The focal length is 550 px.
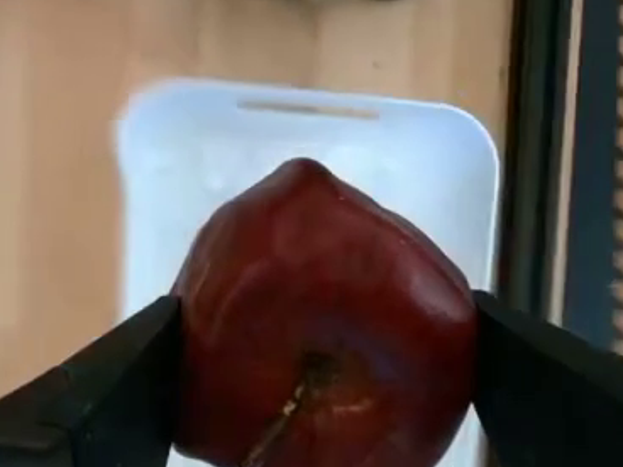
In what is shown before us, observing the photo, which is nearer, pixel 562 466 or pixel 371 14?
pixel 562 466

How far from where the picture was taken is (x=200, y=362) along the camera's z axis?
0.089 m

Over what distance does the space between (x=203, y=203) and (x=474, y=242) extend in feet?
0.358

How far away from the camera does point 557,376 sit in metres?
0.077

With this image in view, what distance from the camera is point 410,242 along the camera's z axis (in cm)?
9.2

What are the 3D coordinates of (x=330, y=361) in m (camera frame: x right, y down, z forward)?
(0.003, 0.021, 0.089)

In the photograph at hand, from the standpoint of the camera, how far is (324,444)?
91 millimetres

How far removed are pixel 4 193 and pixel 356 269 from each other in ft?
0.733

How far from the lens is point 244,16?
0.263 metres

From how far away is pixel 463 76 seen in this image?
0.923 ft

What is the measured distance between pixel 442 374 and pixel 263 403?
30mm

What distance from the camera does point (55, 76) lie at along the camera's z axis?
0.249 m

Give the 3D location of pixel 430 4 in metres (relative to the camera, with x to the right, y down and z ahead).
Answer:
(0.058, -0.113, 0.277)

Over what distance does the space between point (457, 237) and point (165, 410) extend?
0.152 m

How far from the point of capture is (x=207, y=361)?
0.088m

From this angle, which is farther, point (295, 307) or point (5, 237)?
point (5, 237)

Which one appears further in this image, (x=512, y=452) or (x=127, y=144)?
(x=127, y=144)

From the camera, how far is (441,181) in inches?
8.55

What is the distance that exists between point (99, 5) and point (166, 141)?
97 millimetres

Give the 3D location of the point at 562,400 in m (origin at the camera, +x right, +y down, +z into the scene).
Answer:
(0.033, 0.022, 0.076)

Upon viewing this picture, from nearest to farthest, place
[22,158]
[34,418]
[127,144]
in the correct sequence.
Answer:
[34,418] < [127,144] < [22,158]

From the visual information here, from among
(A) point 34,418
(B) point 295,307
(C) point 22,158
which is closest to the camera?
(A) point 34,418

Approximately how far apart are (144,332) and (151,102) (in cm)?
12.1
